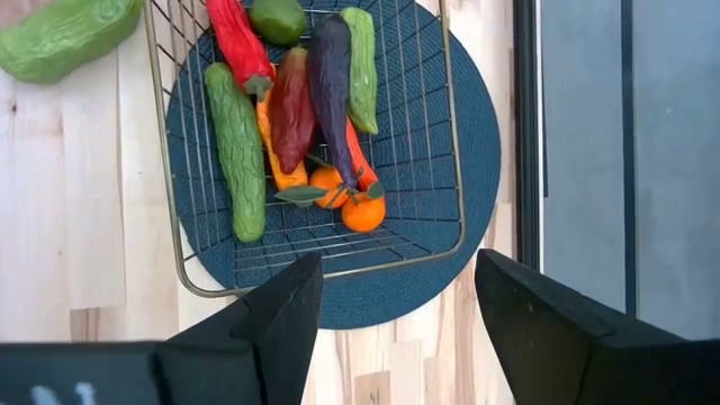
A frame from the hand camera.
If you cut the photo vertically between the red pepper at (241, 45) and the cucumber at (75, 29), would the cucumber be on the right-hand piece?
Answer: No
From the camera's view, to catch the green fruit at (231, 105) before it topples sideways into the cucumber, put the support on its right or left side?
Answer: Left
